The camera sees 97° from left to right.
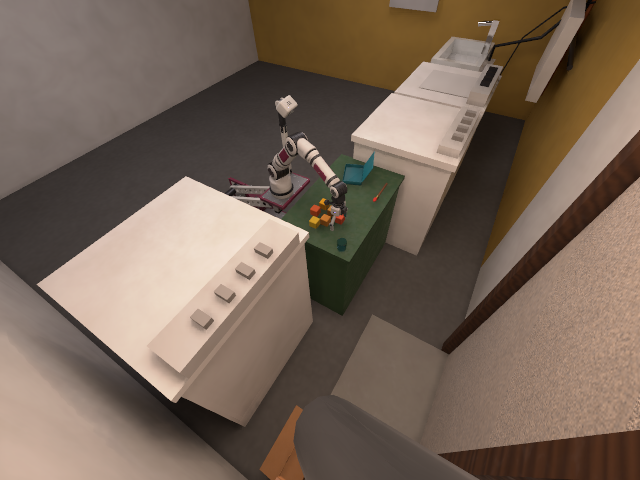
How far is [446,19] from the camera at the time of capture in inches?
147.54

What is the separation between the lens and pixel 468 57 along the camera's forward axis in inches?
135.35

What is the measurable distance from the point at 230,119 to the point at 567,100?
393.3cm

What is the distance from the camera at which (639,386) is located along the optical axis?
0.508 meters

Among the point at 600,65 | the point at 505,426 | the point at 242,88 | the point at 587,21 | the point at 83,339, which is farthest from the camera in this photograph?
the point at 242,88

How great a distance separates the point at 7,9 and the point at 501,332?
16.140ft

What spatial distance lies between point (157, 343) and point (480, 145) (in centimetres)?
411.2

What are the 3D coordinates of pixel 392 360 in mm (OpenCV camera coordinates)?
(522, 868, 2041)

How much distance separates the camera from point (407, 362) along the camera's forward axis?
79.91 inches

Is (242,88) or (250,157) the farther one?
(242,88)

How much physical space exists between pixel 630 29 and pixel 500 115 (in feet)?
9.545

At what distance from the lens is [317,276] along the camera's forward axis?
2.018m

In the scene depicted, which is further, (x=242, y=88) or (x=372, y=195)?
(x=242, y=88)

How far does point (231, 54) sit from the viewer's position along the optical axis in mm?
5124

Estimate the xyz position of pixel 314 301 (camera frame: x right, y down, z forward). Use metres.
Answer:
(-0.046, 0.512, 2.359)

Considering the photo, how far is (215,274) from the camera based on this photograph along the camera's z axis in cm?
116.8

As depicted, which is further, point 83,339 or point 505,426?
point 83,339

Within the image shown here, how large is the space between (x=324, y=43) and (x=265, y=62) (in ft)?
4.740

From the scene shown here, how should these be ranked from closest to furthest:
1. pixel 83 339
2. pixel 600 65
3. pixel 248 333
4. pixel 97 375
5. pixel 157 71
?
pixel 248 333
pixel 97 375
pixel 600 65
pixel 83 339
pixel 157 71

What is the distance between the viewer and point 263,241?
127.1 cm

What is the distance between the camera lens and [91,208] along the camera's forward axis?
312.6cm

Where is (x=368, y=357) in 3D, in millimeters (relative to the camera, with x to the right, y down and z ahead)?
(352, 854, 2058)

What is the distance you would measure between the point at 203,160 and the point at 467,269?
129.15 inches
